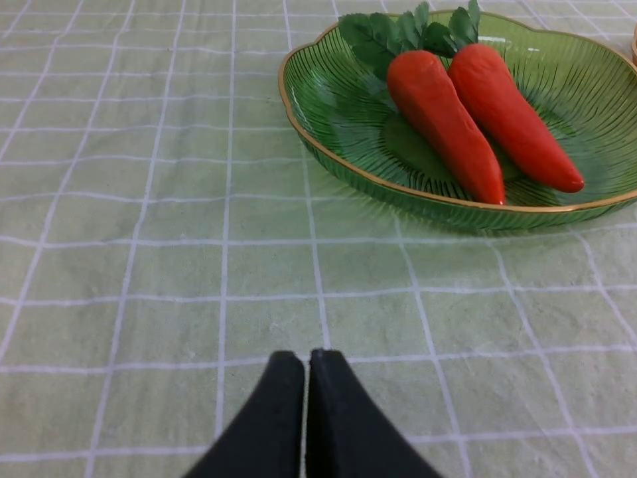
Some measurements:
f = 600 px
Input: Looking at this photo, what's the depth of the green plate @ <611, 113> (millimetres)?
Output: Around 414 mm.
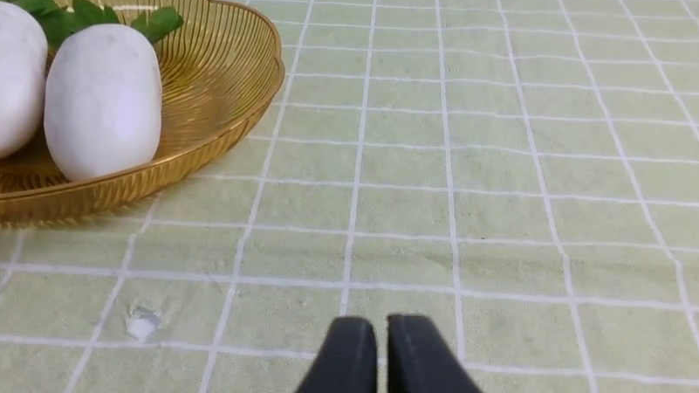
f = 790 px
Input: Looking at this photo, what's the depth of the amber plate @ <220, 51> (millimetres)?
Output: Around 489 mm.
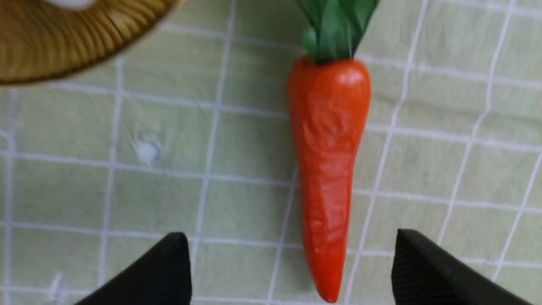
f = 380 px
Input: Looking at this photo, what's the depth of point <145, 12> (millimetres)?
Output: Around 180 mm.
